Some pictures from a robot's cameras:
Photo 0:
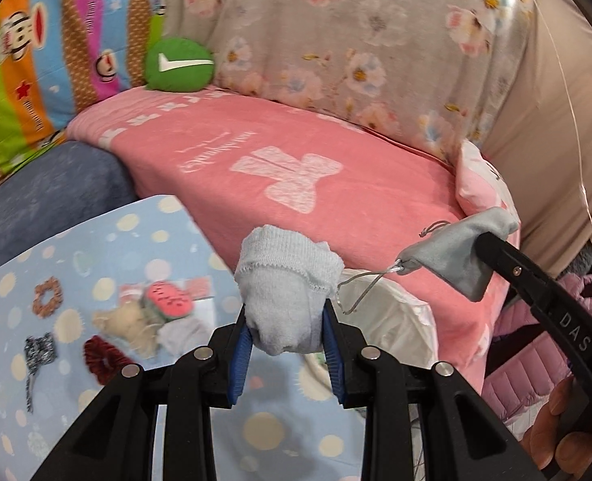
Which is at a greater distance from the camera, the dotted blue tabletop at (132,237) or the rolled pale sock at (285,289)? The dotted blue tabletop, it's more distant.
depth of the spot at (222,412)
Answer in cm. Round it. The depth is 25cm.
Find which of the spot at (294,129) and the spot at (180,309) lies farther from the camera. The spot at (294,129), it's more distant.
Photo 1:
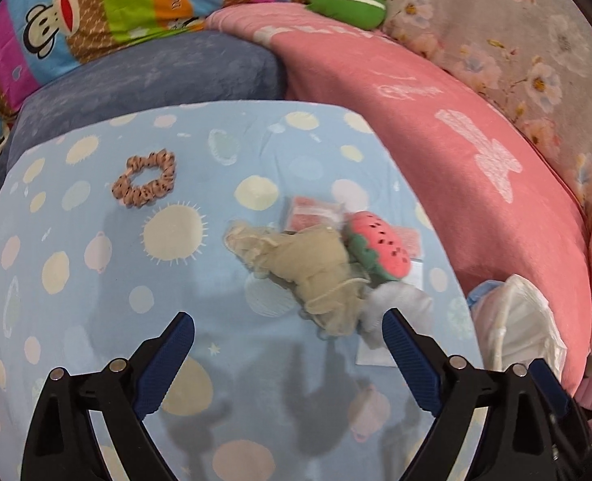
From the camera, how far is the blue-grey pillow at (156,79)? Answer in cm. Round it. It's 38cm away.
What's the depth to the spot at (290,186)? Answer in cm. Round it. Close to 27cm.
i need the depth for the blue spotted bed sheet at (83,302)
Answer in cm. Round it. The blue spotted bed sheet at (83,302) sits about 16cm away.
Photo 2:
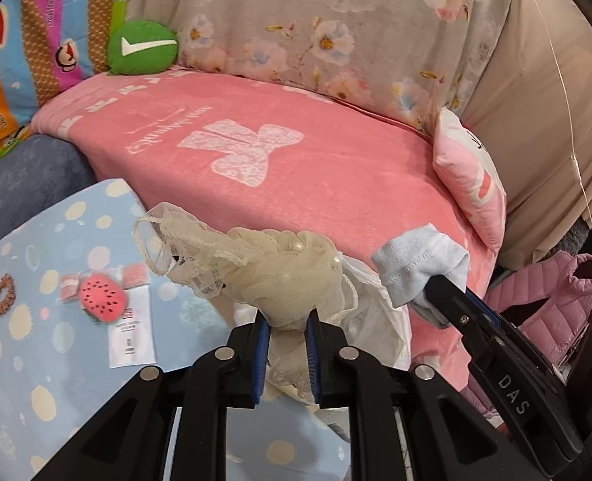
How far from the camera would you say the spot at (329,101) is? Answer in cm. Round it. That's 84cm.
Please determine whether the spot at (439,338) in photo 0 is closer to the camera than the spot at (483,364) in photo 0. yep
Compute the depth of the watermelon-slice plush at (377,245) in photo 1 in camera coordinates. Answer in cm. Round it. Looks like 20cm.
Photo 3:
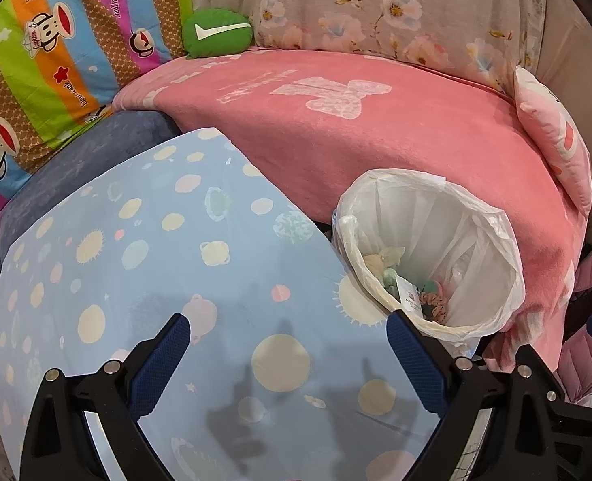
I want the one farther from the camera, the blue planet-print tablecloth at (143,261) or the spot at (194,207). The spot at (194,207), by depth.
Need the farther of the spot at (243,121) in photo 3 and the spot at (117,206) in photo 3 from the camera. The more distant is the spot at (243,121) in photo 3.
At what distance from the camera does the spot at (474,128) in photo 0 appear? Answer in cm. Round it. I'd say 70cm.
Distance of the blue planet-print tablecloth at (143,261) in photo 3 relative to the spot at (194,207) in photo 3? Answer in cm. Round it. That's roughly 11cm.
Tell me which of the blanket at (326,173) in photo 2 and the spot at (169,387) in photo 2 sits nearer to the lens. It looks like the spot at (169,387) in photo 2 is nearer.
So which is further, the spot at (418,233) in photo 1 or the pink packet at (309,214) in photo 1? Looks like the spot at (418,233) in photo 1.
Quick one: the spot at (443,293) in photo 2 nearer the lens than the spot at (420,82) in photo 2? yep
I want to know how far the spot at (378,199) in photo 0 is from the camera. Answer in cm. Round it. It's roughly 60cm from the lens.
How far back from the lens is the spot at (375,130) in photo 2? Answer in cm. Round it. 74cm from the camera.
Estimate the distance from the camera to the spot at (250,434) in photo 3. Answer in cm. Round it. About 16cm from the camera.
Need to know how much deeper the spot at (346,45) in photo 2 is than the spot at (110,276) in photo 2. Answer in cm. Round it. My estimate is 37cm.
